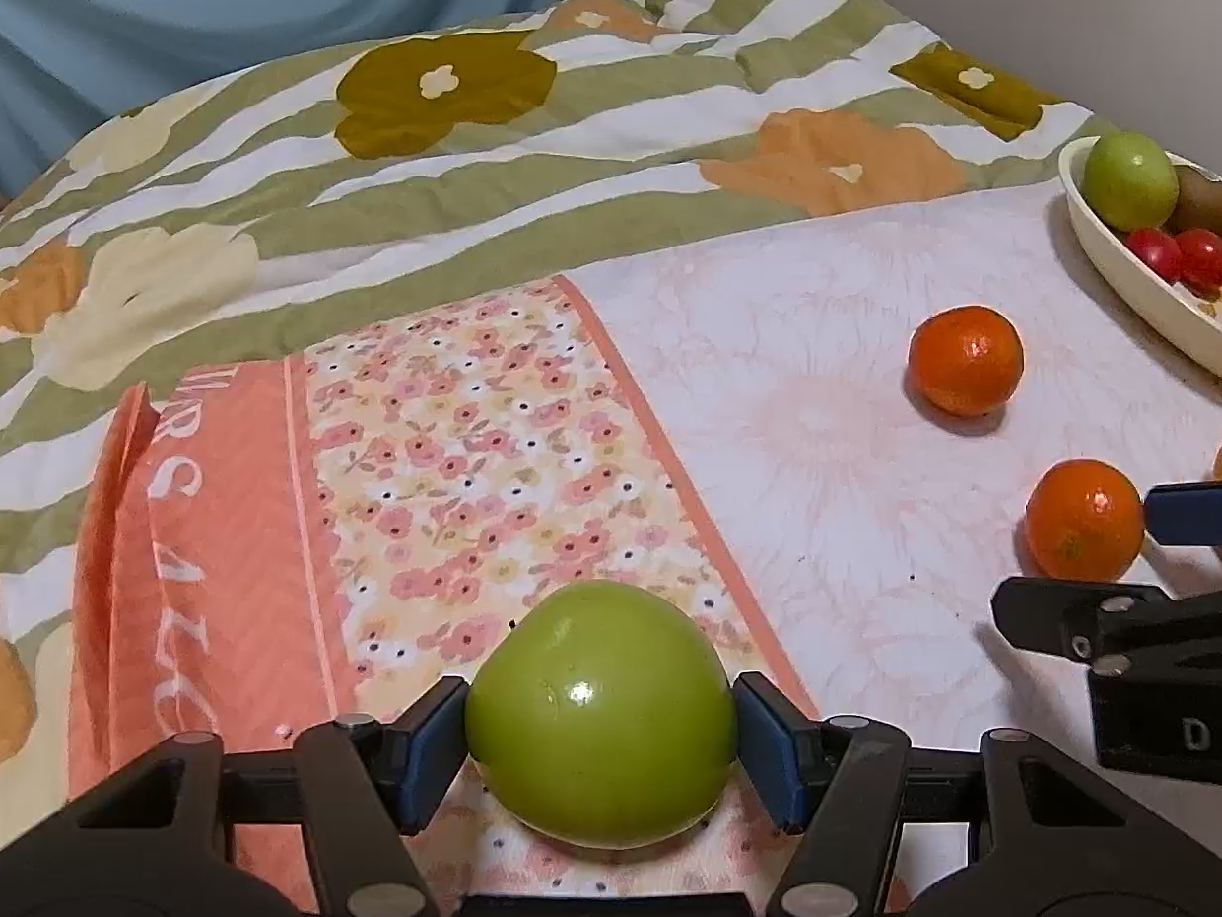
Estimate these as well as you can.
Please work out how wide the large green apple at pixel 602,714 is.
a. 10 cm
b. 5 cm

b

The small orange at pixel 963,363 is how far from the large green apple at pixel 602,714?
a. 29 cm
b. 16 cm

b

